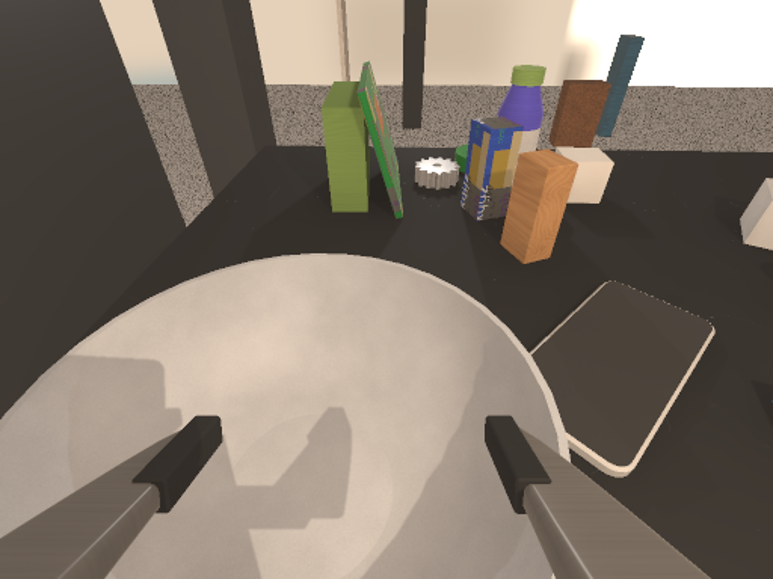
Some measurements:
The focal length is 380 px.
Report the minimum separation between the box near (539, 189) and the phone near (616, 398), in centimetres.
5.1 cm

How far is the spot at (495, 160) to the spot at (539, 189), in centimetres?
7.8 cm

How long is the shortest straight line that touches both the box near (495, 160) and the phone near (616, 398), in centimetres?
12.9 cm

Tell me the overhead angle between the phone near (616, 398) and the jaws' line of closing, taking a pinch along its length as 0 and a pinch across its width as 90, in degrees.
43°

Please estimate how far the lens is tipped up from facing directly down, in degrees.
51°

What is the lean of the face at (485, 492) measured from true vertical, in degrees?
41°

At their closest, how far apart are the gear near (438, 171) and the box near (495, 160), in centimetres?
4.6 cm

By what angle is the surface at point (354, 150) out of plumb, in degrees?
0°

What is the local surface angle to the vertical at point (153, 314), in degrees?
7°

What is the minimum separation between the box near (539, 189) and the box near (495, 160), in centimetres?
4.5 cm

